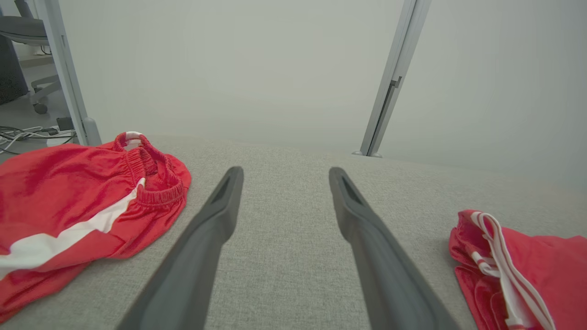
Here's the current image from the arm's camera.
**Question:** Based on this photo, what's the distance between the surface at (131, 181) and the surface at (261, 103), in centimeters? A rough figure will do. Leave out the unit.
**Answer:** 50

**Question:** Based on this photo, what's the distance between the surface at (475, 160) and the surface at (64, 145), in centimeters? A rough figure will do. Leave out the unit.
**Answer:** 106

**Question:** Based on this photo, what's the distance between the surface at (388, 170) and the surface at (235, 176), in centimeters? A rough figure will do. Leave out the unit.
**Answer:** 40

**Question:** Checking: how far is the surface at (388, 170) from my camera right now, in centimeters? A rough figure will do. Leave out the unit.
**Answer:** 43

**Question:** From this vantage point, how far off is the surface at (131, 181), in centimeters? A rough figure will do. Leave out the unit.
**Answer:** 28

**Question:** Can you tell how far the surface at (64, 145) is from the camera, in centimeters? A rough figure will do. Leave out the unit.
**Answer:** 26

